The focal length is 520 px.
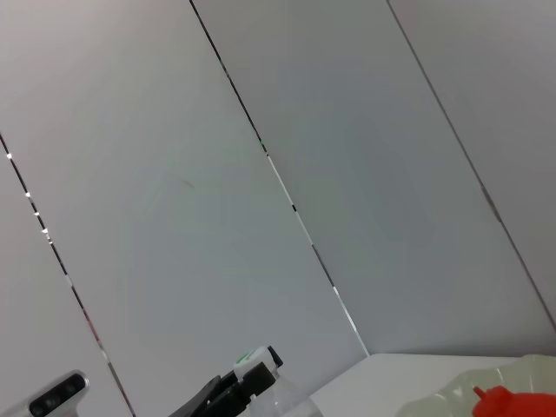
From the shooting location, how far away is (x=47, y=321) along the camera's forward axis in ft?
2.528

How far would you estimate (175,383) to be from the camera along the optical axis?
823 mm

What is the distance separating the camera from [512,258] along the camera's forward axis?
0.629 m

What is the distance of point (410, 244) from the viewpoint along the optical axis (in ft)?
2.468

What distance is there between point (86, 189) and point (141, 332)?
236 mm

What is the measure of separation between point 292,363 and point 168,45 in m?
0.582

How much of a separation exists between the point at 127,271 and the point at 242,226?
20.2cm

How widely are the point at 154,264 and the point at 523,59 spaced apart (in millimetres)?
590

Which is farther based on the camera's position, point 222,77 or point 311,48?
point 222,77

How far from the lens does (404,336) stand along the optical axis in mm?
847

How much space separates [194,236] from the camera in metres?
0.867

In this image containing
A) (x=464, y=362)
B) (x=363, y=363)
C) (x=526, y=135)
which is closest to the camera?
(x=526, y=135)

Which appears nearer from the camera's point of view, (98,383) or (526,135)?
(526,135)

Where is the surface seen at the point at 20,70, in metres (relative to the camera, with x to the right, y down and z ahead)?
(-0.403, -0.213, 0.813)

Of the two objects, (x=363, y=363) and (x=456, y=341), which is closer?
(x=456, y=341)

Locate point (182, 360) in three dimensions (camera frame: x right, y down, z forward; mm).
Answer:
(-159, 238, 831)

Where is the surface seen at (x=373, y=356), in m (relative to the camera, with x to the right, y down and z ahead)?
(0.158, 0.260, 0.934)

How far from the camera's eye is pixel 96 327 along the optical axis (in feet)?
2.600

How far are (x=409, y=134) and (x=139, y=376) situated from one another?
1.748 ft

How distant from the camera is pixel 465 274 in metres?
0.696

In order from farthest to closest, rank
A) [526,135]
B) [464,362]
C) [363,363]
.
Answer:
[363,363] > [464,362] > [526,135]

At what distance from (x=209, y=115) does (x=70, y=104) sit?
22.0cm

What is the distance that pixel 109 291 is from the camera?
0.807 meters
